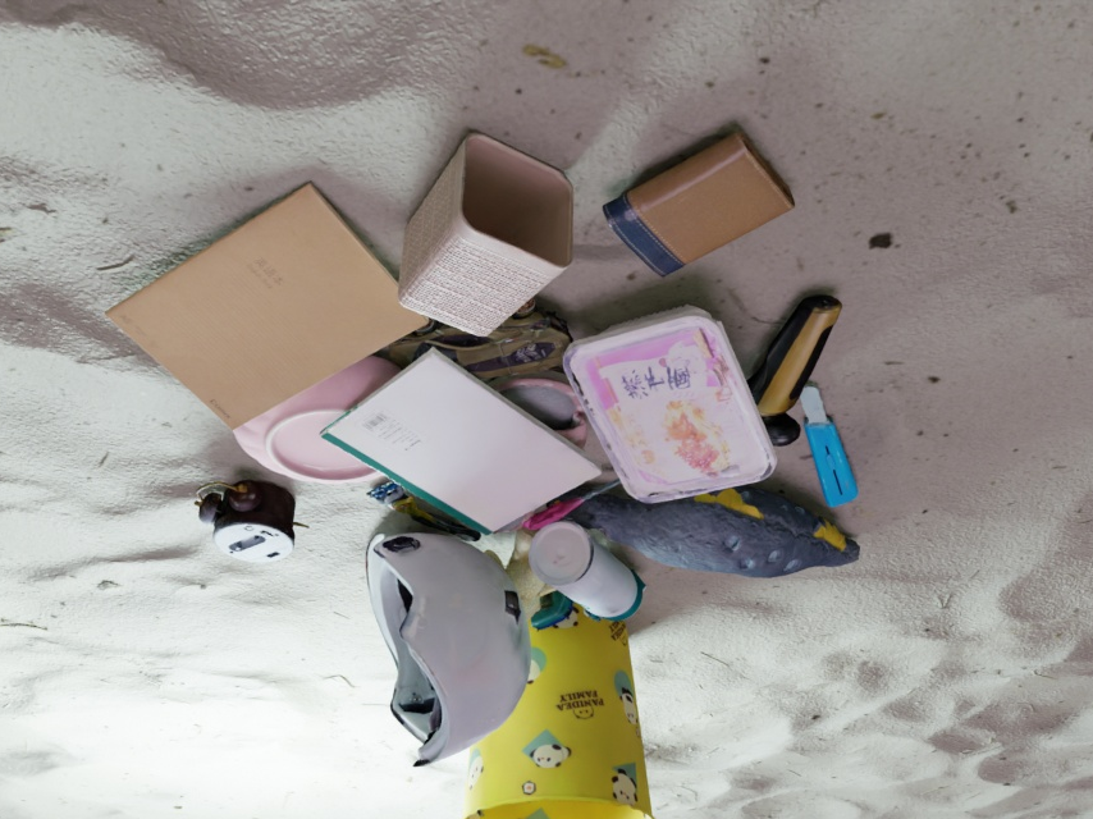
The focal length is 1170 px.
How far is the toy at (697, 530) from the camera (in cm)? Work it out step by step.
Opposite edges: (576, 523), (836, 524)
Physical size across the line of sight ≈ 26.4 cm
Apparent size = √((836 − 576)² + (524 − 523)²) = 260 px
Depth = focal length × physical size ÷ apparent size = 1170 × 26.4 ÷ 260 = 118.8 cm
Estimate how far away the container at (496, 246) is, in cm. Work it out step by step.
Opposite edges: (532, 157), (447, 326)
Physical size across the line of sight ≈ 13.6 cm
Apparent size = √((532 − 447)² + (326 − 157)²) = 189 px
Depth = focal length × physical size ÷ apparent size = 1170 × 13.6 ÷ 189 = 84.2 cm
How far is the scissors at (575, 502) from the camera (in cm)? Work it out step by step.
Opposite edges: (522, 528), (620, 482)
Physical size across the line of sight ≈ 10.5 cm
Apparent size = √((620 − 522)² + (528 − 482)²) = 108 px
Depth = focal length × physical size ÷ apparent size = 1170 × 10.5 ÷ 108 = 113.8 cm
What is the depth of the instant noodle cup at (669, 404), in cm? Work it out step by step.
Opposite edges: (637, 319), (709, 493)
Physical size across the line of sight ≈ 15.8 cm
Apparent size = √((709 − 637)² + (493 − 319)²) = 188 px
Depth = focal length × physical size ÷ apparent size = 1170 × 15.8 ÷ 188 = 98.3 cm
